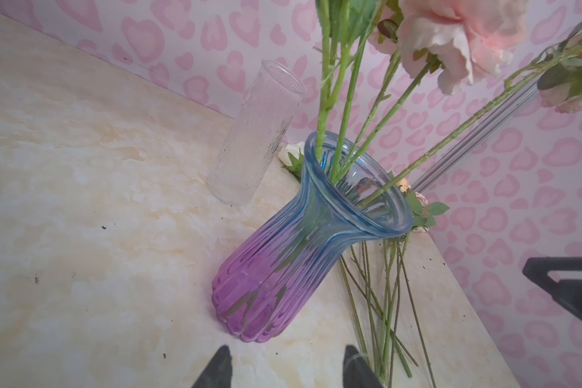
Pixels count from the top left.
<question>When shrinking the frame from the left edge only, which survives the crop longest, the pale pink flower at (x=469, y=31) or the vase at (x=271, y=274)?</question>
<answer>the pale pink flower</answer>
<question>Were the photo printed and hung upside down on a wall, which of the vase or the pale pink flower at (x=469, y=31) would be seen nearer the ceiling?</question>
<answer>the vase</answer>
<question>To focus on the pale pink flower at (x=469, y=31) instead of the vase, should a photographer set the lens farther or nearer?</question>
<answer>nearer</answer>
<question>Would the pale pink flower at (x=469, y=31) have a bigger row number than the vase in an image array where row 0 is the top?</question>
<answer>no</answer>
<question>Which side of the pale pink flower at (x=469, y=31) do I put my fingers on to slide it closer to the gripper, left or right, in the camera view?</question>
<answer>right</answer>
